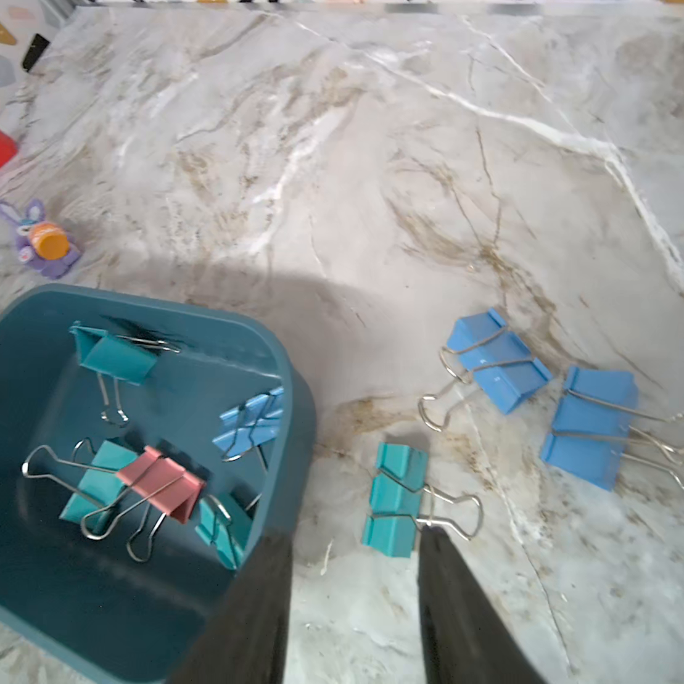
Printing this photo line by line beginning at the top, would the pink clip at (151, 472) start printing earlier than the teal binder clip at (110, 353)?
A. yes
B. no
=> B. no
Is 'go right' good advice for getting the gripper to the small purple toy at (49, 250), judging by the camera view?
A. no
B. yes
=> A. no
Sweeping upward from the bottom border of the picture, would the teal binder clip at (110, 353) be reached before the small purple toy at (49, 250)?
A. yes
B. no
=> A. yes
